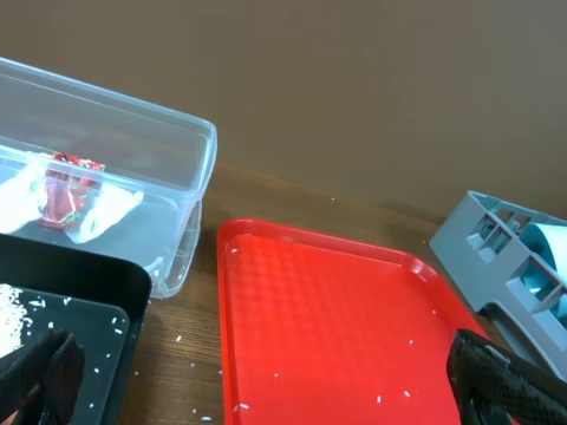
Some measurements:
Estimate the distance from the camera to pixel (269, 157). Use millimetres.
Answer:
Relative to the camera, pixel (269, 157) sits at a depth of 618 millimeters.
What distance is pixel (196, 320) from the camera at? Use millimetres.
Answer:
Pixel (196, 320) sits 318 millimeters from the camera.
In this picture, how far from the camera is pixel (264, 57)? Use millimetres.
Answer:
From the lens, pixel (264, 57) is about 539 millimeters away.
How far does pixel (558, 86) lie from the point of view of this shot? Use millimetres.
Answer:
Pixel (558, 86) appears at a camera distance of 601 millimeters.
depth of pixel (268, 125)
Use millimetres.
Answer:
Pixel (268, 125) is at a depth of 591 millimeters.
What's the camera's distance to pixel (391, 30)? Use millimetres.
Answer:
From where the picture was taken, pixel (391, 30) is about 537 millimeters away.
